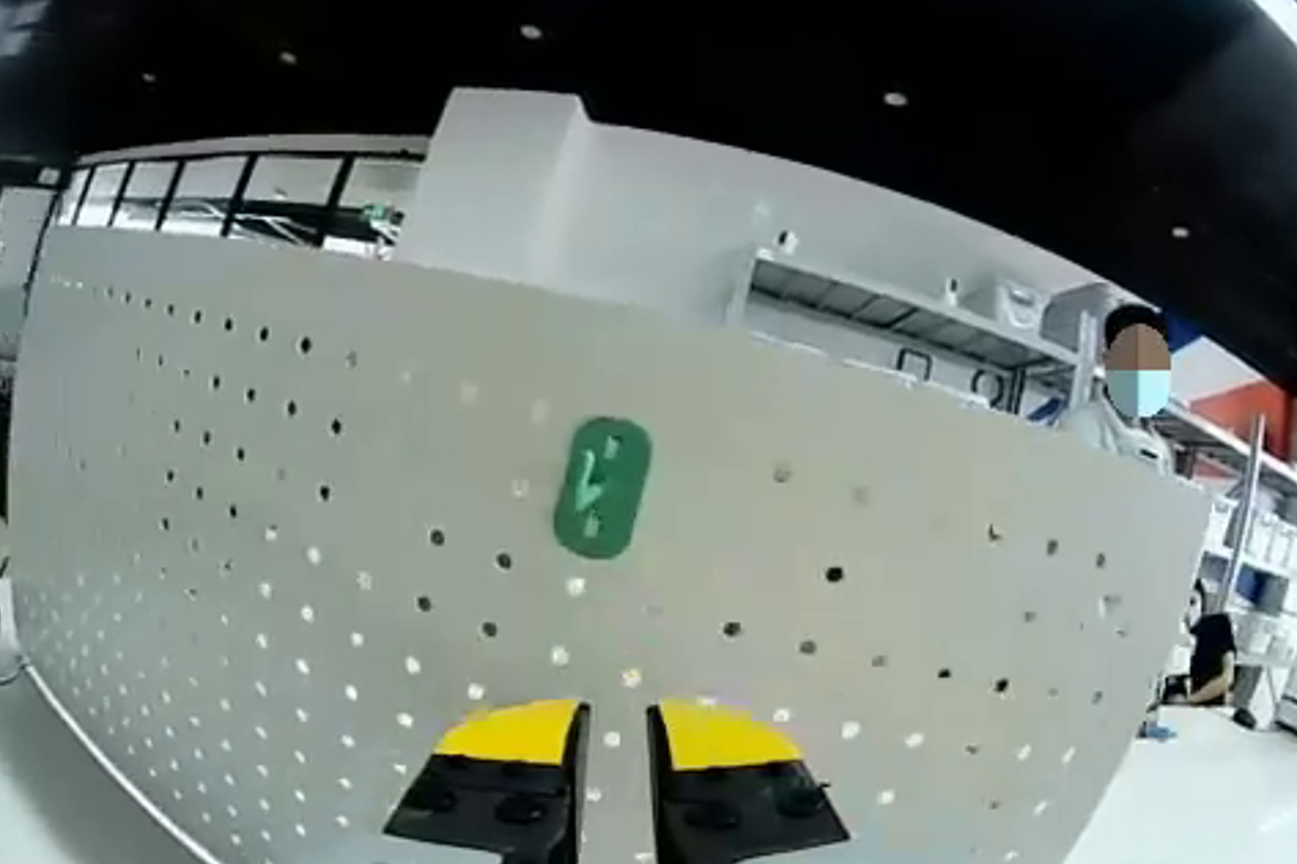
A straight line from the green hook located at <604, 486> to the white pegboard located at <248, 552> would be six inches long.
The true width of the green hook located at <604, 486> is one inch.
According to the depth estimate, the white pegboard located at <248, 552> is eight inches from the camera.
